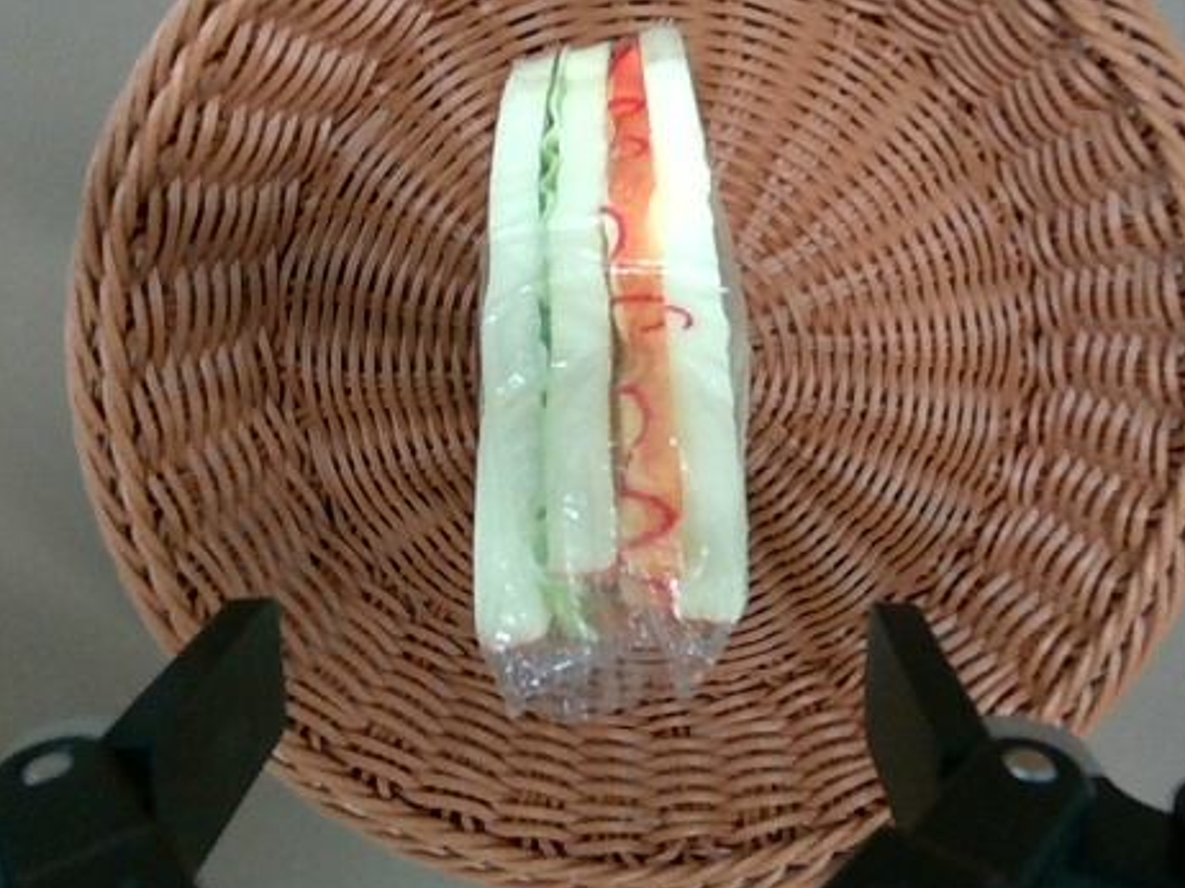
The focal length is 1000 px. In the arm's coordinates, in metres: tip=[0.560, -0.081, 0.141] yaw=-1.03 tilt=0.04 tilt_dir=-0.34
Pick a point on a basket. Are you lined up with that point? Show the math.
Basket: at (975, 180)
Going straight down, the gripper lands at: (584, 586)
Offset right in the image ~ 0.109 m
Offset up in the image ~ 0.067 m
Image right, in the arm's axes = (cos(yaw), sin(yaw)) = (cos(-1.03), sin(-1.03)) = (0.515, -0.857)
Image up, in the arm's axes = (-sin(yaw), cos(yaw)) = (0.857, 0.515)
Move = offset right * image right + offset up * image up = 0.109 * (0.515, -0.857) + 0.067 * (0.857, 0.515) = (0.114, -0.059) m
Target = tip + move = (0.560, -0.081) + (0.114, -0.059) = (0.674, -0.140) m
Distance to move = sqrt(0.114**2 + (-0.059)**2) = 0.128 m
Lined up (within 0.02 m)? 0.128 >= 0.02, so no
